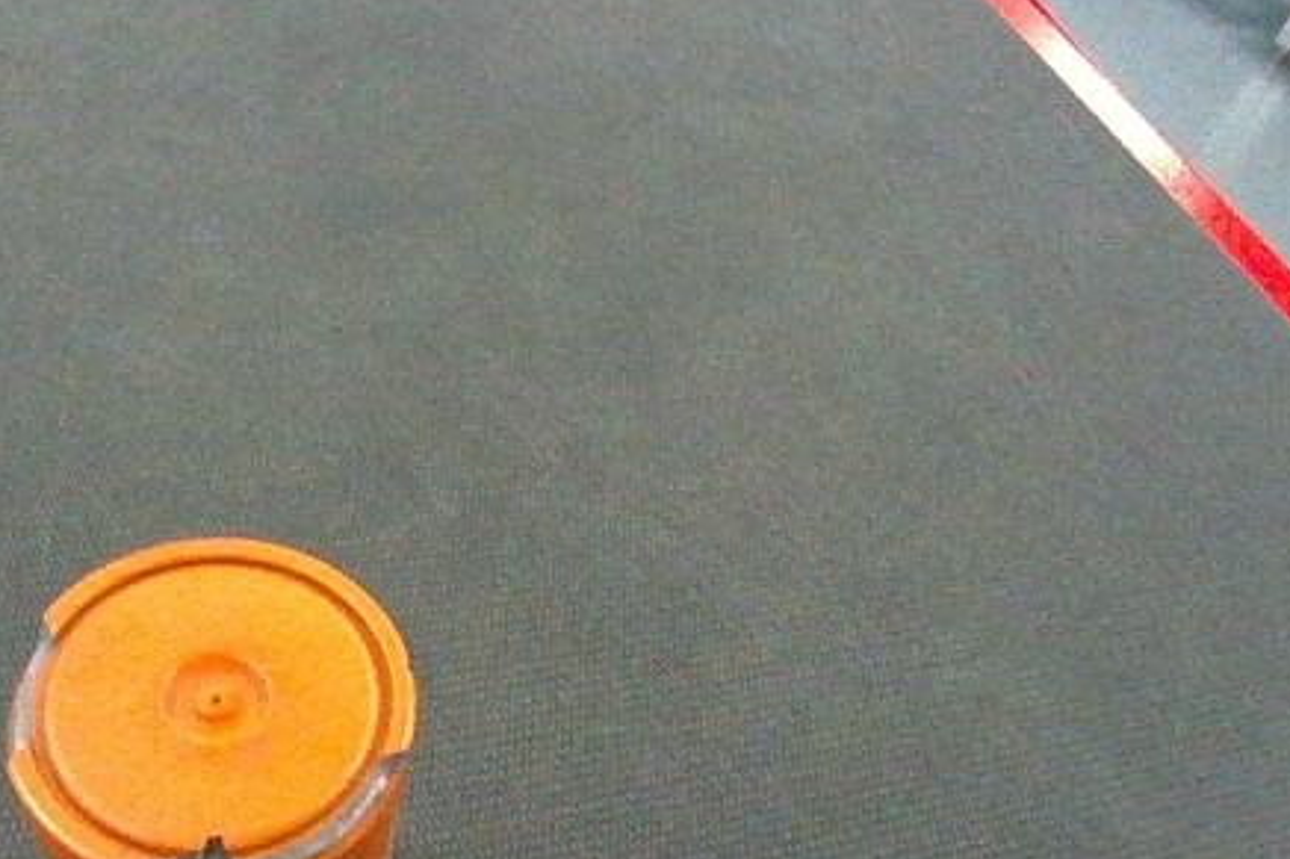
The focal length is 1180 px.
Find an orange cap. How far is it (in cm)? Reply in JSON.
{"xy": [216, 686], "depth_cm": 12.8}
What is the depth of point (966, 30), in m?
0.460
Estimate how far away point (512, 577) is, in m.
0.239
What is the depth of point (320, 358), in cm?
26.9
